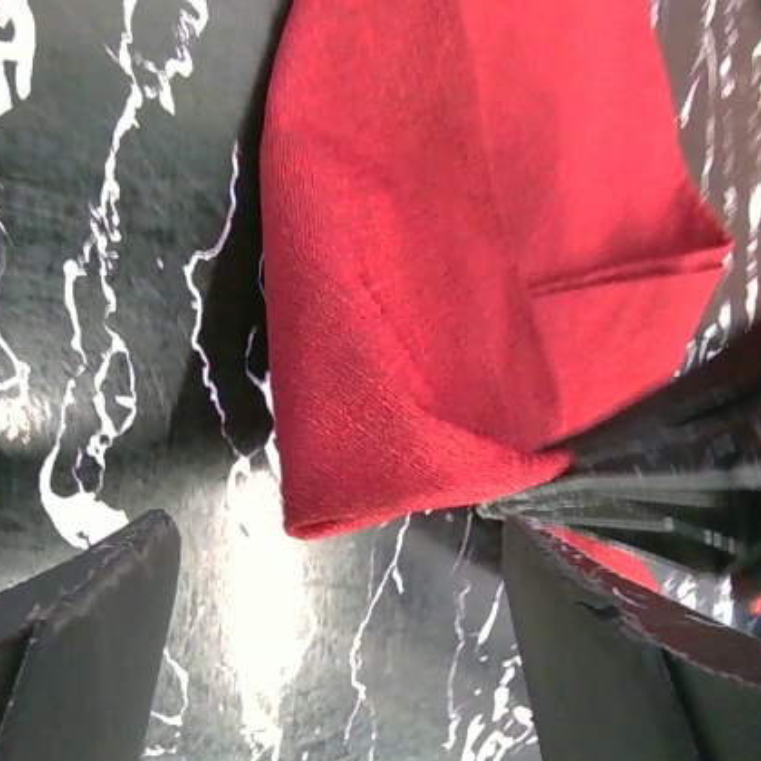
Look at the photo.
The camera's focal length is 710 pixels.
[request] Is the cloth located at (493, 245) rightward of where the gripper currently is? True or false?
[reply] true
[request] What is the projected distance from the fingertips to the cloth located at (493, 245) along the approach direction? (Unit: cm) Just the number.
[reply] 14.2
